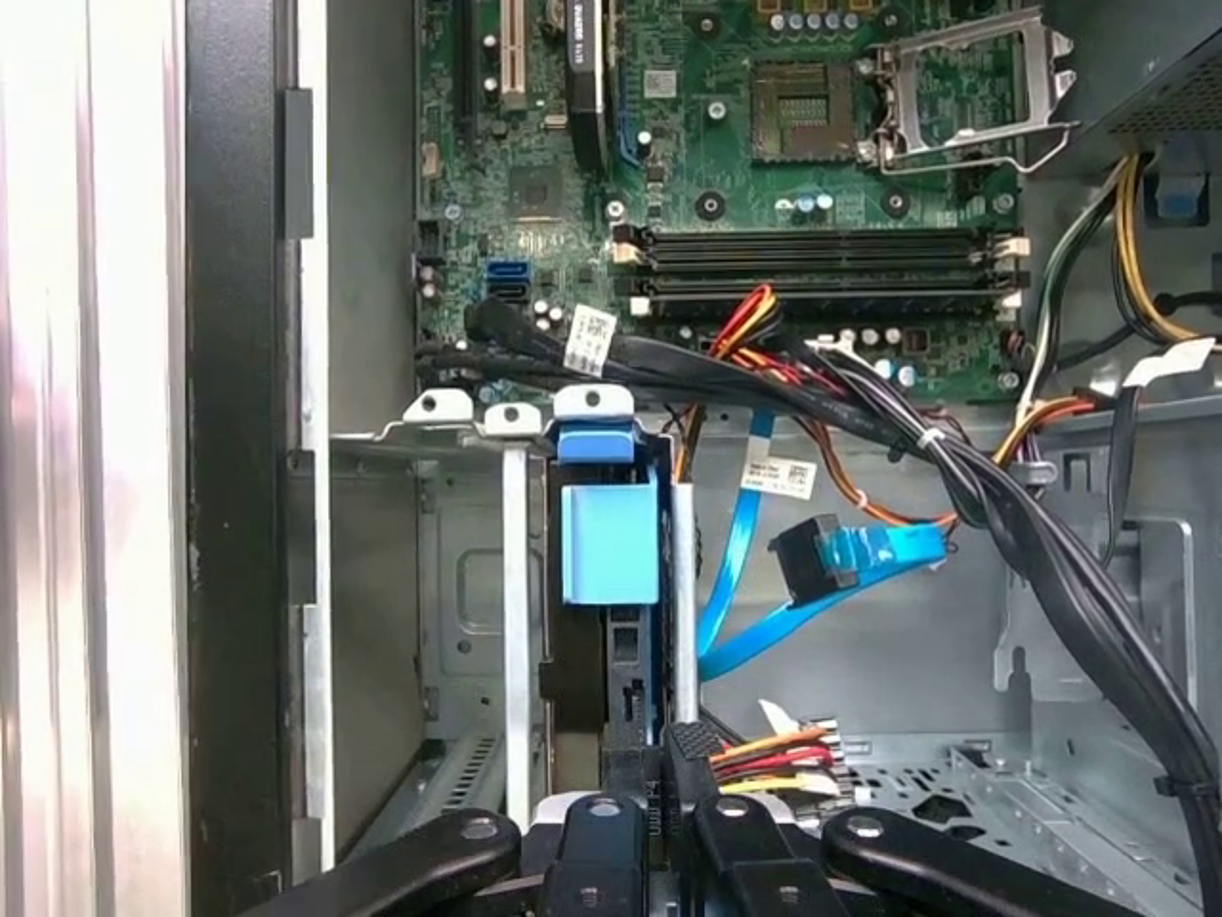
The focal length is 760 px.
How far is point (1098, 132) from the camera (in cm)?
27.3
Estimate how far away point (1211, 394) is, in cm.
20.4
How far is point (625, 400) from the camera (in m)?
0.165
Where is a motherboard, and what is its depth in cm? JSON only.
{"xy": [642, 161], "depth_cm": 30.8}
